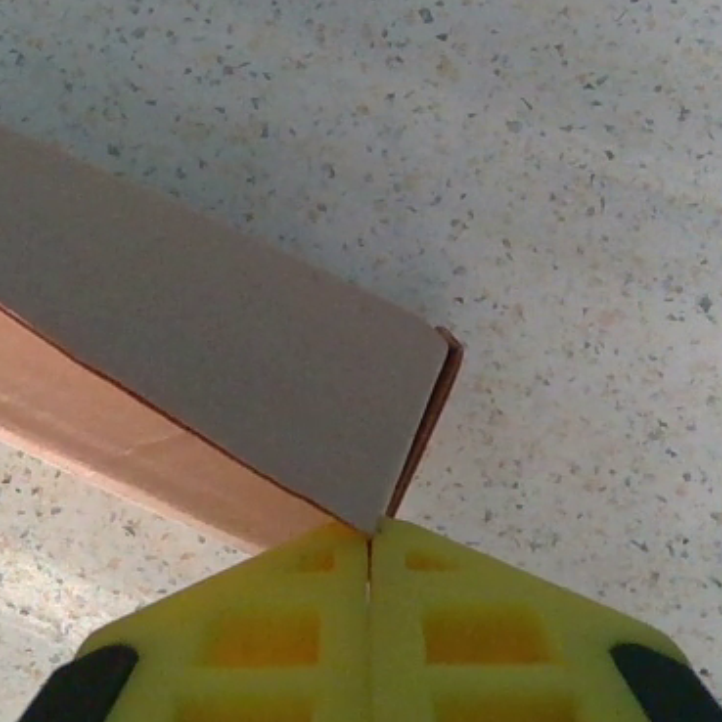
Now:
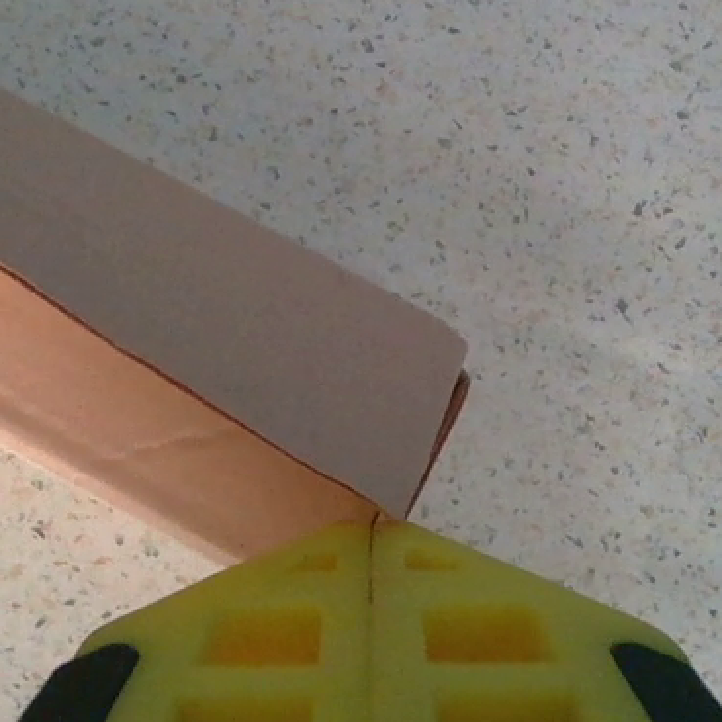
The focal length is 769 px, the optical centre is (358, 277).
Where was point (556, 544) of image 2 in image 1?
[621, 549]
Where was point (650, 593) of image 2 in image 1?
[715, 597]
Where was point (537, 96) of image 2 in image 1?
[619, 64]
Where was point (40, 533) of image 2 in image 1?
[131, 530]
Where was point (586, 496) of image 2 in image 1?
[654, 502]
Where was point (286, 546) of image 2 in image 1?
on the gripper
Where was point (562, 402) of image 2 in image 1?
[633, 407]
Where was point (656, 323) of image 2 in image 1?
out of view
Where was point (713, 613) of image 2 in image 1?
out of view
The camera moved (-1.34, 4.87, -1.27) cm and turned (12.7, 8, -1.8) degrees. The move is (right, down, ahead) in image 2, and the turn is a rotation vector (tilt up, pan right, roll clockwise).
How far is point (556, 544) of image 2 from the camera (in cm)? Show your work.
Same point in image 1: (621, 549)
Lens distortion: small
With the camera's turn undone = (621, 549) rotated by (-12.7, -8, 1.8) degrees = (516, 753)
Shift in y = 753 - 544 = 209 px
Pixels from centre = 753 - 277 = 476 px
Depth = (focal length × move down - pixels from centre × move ahead) / shift = (769 × 4.87 - 476 × (-1.27)) / 209 = (3745.03 - (-604.52)) / 209 = 4349.55 / 209 = 20.8 cm
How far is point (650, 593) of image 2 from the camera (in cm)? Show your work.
Same point in image 1: (715, 597)
Lens distortion: small
With the camera's turn undone = (715, 597) rotated by (-12.7, -8, 1.8) degrees = (614, 806)
Shift in y = 806 - 593 = 213 px
Pixels from centre = 806 - 277 = 529 px
Depth = (focal length × move down - pixels from centre × move ahead) / shift = (769 × 4.87 - 529 × (-1.27)) / 213 = (3745.03 - (-671.83)) / 213 = 4416.86 / 213 = 20.7 cm
